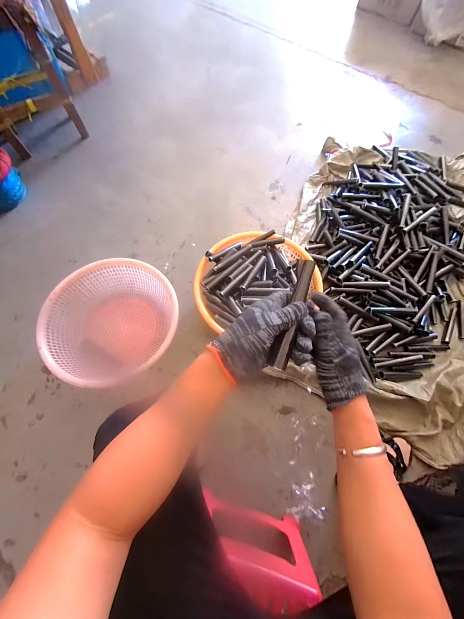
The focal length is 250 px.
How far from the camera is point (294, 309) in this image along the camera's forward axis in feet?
0.965

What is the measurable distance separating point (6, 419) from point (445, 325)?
1.469 meters

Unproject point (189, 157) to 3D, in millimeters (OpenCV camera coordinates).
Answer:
(-211, -754, 1217)

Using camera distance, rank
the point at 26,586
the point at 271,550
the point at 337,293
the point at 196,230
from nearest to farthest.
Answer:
the point at 26,586
the point at 271,550
the point at 337,293
the point at 196,230

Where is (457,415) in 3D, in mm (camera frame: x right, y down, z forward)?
(655, 307, 711)

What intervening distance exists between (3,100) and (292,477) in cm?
180.1

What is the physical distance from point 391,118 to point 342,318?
1.583 metres

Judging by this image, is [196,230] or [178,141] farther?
[178,141]

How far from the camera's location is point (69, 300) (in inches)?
31.87

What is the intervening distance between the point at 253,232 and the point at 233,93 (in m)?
1.035

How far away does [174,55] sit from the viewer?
1.387 meters

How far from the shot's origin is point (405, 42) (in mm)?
1614

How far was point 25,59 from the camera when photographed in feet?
3.620

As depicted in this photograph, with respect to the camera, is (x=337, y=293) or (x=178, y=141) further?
(x=178, y=141)

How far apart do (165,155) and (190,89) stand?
1.610 ft

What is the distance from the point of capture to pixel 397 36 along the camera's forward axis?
5.353ft

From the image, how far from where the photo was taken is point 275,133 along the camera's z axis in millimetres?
1275

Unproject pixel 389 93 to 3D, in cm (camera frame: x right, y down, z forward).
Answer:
(86.3, -118.7, 134.7)

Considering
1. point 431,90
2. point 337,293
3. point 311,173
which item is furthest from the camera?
point 431,90

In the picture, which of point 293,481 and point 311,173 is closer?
point 293,481

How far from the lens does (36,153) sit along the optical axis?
1151 mm

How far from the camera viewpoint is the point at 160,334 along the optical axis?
2.803 feet

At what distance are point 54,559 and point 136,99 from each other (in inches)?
66.79
